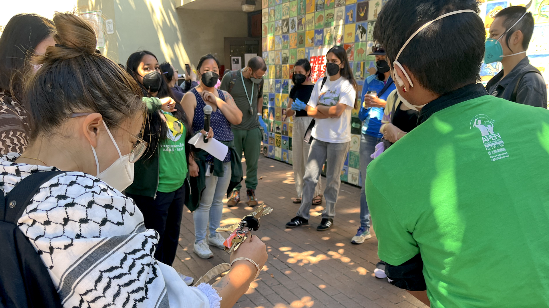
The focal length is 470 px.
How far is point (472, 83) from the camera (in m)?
1.361
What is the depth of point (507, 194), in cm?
125.0
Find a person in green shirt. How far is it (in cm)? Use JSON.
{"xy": [161, 157], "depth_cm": 294.1}
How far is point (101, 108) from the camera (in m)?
1.279
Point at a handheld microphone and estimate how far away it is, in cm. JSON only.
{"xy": [207, 120], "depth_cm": 345.2}
